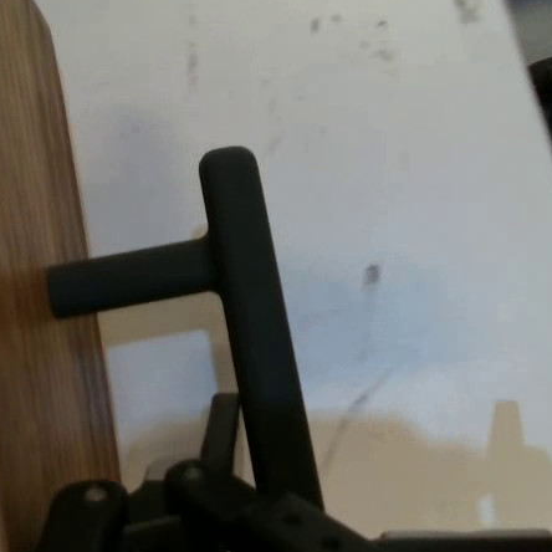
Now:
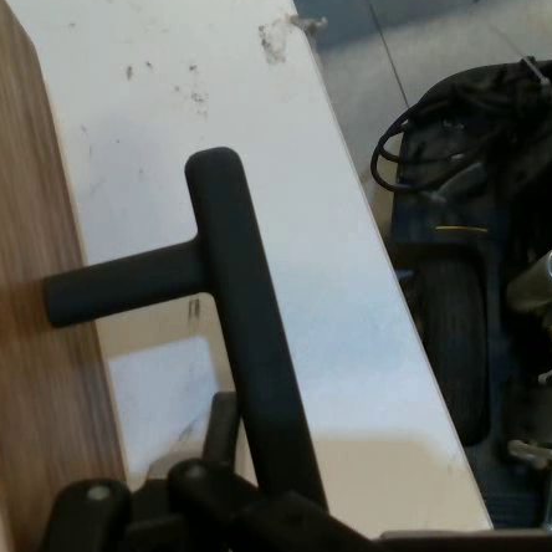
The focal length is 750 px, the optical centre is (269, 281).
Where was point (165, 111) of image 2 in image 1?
[352, 67]
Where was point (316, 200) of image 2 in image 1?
[507, 169]
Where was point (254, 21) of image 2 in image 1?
out of view
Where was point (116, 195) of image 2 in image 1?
[298, 152]
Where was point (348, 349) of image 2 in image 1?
[536, 326]
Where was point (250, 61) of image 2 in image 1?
[442, 19]
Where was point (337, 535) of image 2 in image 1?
on the gripper
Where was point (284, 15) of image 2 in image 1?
out of view
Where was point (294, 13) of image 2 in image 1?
out of view
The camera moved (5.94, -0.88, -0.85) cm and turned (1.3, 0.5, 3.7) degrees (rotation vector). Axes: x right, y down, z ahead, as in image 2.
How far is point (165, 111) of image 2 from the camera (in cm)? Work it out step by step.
In image 1: (352, 67)
Lens distortion: small
Without the rotation = (352, 67) rotated by (-1.3, -0.5, -3.7) degrees = (332, 81)
Shift in x = 332 - 165 = 167 px
Pixels from centre = 332 - 269 = 63 px
Depth = (focal length * move right - pixels from centre * move ahead) / shift = (750 * 5.94 - 63 * (-0.85)) / 167 = (4455 - (-53.55)) / 167 = 4508.55 / 167 = 27.0 cm
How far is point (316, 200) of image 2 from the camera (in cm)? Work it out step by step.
In image 1: (507, 169)
Lens distortion: small
Without the rotation = (507, 169) rotated by (-1.3, -0.5, -3.7) degrees = (492, 172)
Shift in x = 492 - 316 = 176 px
Pixels from centre = 492 - 269 = 223 px
Depth = (focal length * move right - pixels from centre * move ahead) / shift = (750 * 5.94 - 223 * (-0.85)) / 176 = (4455 - (-189.55)) / 176 = 4644.55 / 176 = 26.4 cm
